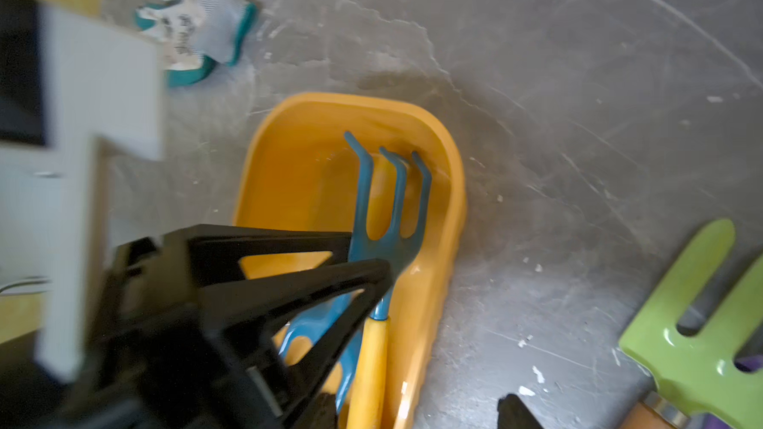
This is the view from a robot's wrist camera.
Operator: How far must you still advance to be level with the storage box at 455,187?
Robot: Roughly 8.9 cm.
Operator: Are my finger tips less than 30 cm off from the blue metal rake at 395,218? Write 1 for yes and 0 for no.
Robot: 1
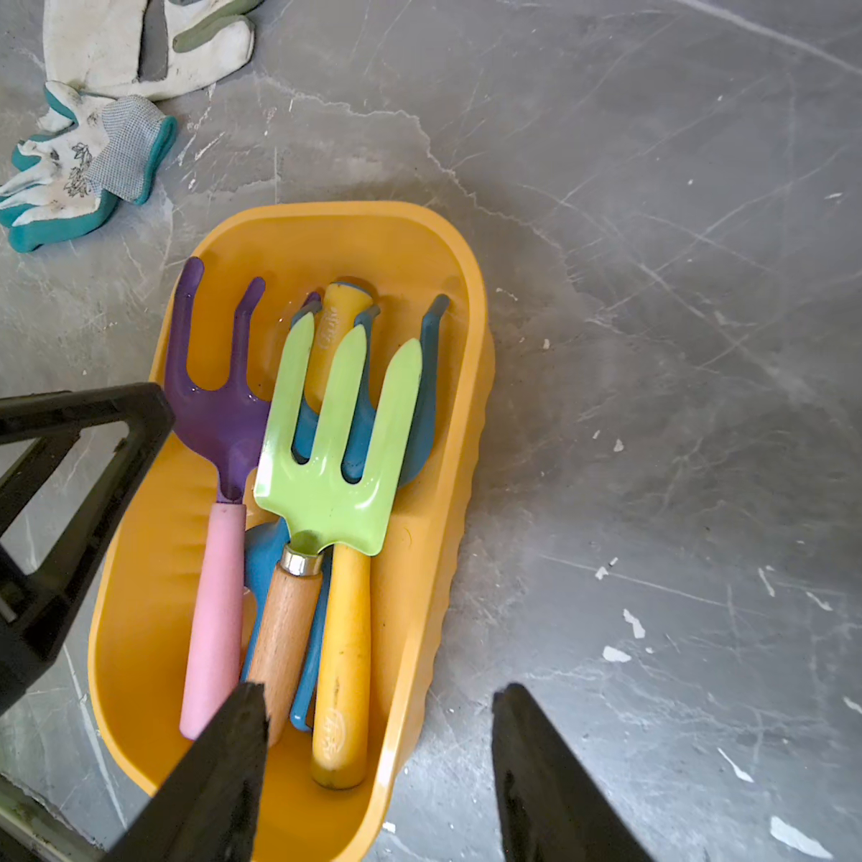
Operator: How far must you still advance to be level with the storage box at 143,596?
Robot: Roughly 12.2 cm.
